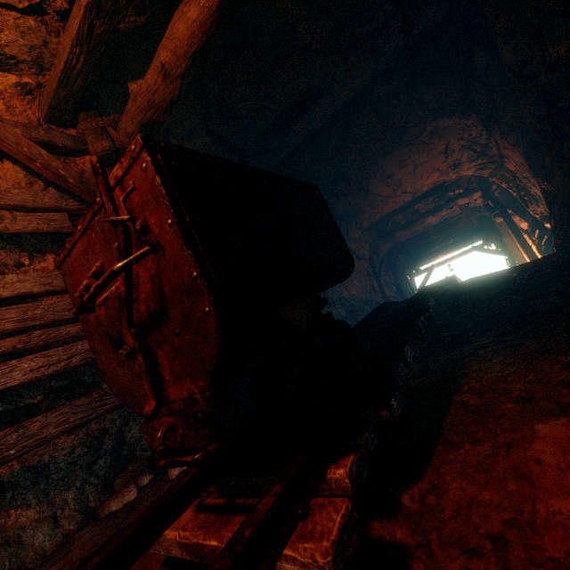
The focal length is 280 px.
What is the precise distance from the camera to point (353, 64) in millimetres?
5004

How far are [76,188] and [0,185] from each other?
72 cm

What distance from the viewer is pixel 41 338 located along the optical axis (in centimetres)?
269

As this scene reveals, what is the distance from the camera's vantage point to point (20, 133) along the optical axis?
305cm

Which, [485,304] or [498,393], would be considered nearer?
[498,393]

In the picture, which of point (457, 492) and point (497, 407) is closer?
point (457, 492)

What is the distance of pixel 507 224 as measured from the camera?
27.3ft

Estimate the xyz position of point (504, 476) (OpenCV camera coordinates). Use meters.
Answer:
(0.82, 0.72, 1.07)

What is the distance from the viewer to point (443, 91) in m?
6.08

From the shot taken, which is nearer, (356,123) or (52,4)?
(52,4)

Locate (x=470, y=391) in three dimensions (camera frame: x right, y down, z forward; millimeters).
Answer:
(1063, 609, 1631)

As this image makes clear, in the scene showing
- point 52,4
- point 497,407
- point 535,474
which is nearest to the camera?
point 535,474

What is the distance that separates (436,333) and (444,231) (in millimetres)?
9773

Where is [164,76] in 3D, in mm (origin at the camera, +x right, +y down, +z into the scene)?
(-1265, -2188, 2986)

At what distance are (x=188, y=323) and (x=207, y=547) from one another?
0.85 meters

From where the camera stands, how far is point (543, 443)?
107 centimetres

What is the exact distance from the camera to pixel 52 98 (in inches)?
124

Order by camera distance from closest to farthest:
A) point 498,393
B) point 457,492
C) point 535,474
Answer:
1. point 535,474
2. point 457,492
3. point 498,393

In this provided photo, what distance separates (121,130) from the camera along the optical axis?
137 inches

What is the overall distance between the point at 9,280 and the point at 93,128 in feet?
6.54

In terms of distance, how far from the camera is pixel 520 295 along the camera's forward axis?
3.25 meters

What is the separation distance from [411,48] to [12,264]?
24.9 feet

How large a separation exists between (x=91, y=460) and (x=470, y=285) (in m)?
5.77
